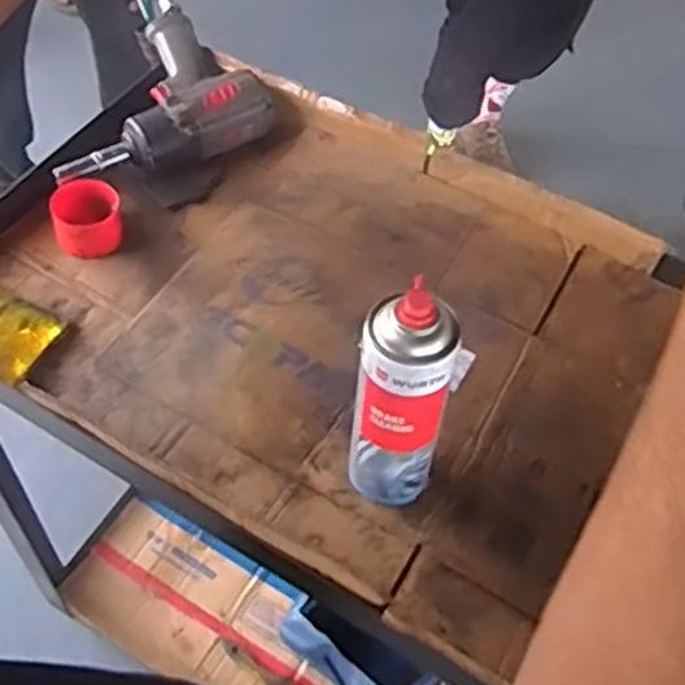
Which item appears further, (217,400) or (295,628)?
(295,628)

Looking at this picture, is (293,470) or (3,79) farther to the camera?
(3,79)

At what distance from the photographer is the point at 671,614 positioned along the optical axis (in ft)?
0.621

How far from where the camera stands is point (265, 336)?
0.796 m

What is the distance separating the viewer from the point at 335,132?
0.941m

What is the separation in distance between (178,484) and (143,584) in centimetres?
86.1

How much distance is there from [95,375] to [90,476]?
2.529ft

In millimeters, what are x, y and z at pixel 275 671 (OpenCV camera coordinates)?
(-106, 509, 1370)

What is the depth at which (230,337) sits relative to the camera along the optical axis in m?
0.796

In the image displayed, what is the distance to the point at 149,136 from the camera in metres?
0.877

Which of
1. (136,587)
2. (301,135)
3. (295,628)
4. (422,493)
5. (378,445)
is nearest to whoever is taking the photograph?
(378,445)

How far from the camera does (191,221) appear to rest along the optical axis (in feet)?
2.901

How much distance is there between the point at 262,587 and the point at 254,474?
0.775 m

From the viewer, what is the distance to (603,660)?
0.203 metres

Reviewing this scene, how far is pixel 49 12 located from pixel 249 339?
185.9 cm

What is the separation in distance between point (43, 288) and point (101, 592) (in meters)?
0.770

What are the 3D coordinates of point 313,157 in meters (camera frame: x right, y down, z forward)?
(-0.032, -0.203, 0.926)

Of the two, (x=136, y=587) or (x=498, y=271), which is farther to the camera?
(x=136, y=587)

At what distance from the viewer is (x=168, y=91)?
915mm

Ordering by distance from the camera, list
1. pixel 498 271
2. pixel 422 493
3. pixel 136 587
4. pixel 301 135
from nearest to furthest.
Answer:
pixel 422 493 → pixel 498 271 → pixel 301 135 → pixel 136 587

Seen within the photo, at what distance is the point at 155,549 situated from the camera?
57.75 inches

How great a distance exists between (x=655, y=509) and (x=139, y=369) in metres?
0.634

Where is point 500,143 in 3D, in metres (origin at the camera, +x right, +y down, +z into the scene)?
(0.369, -0.469, 2.006)
